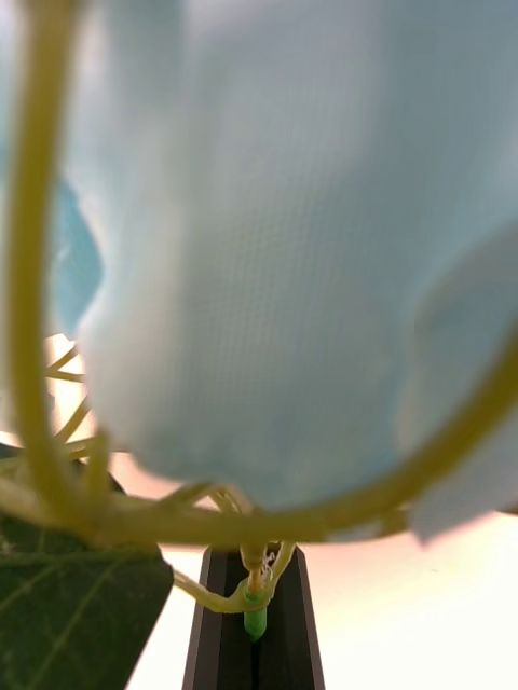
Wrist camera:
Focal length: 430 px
point 351,686 depth from viewpoint: 6.7 inches
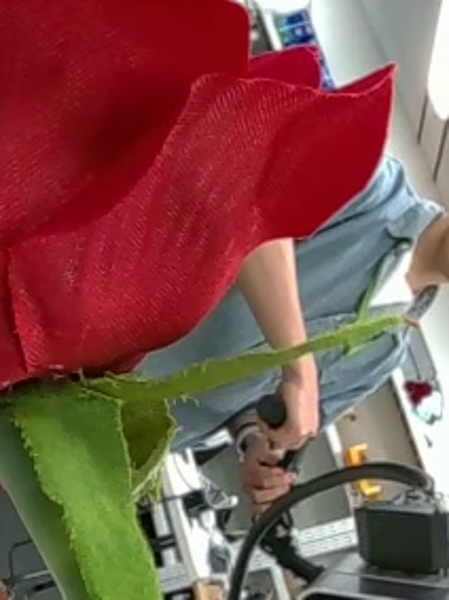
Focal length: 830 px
point 418,548 depth from viewpoint: 7.0 inches
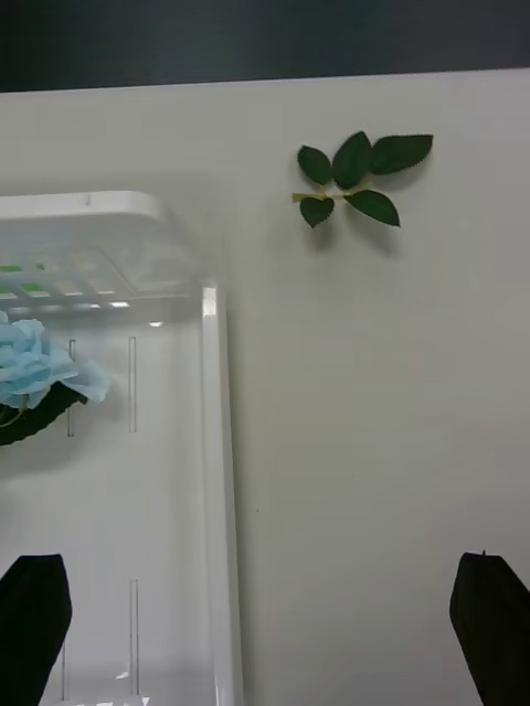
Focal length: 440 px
point 151,562 depth from viewpoint: 12.2 inches
